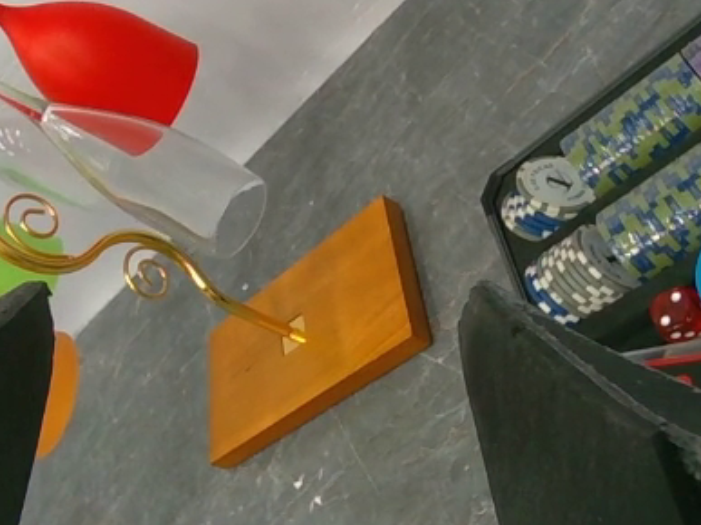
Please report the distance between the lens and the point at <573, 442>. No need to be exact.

about 0.10 meters

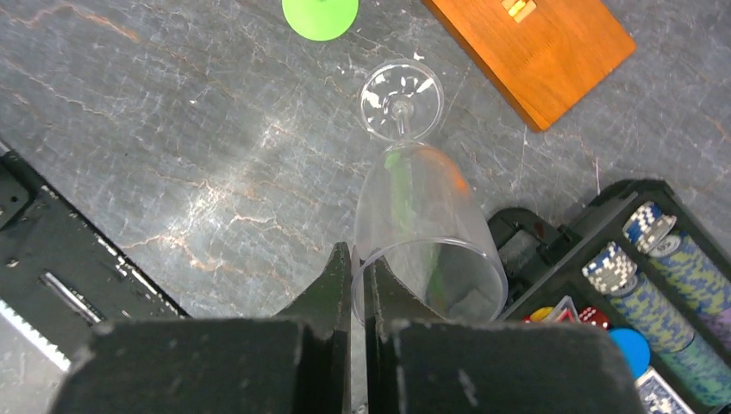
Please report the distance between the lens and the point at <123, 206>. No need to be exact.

about 0.38 meters

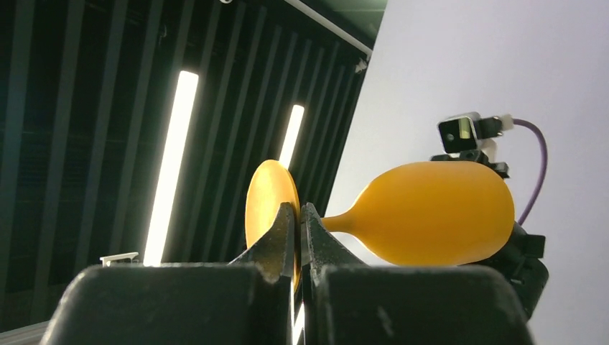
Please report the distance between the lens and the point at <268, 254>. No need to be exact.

about 0.08 meters

